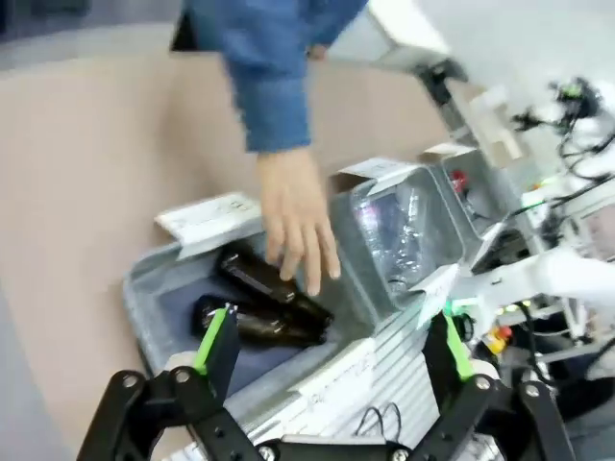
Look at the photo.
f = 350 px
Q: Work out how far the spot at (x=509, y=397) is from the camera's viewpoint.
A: 9 cm
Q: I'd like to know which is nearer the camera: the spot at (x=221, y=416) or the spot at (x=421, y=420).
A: The spot at (x=221, y=416)
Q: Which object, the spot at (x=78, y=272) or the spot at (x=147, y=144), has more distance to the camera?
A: The spot at (x=147, y=144)
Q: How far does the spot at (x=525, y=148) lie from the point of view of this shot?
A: 239 cm
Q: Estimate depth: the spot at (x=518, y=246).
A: 209 cm
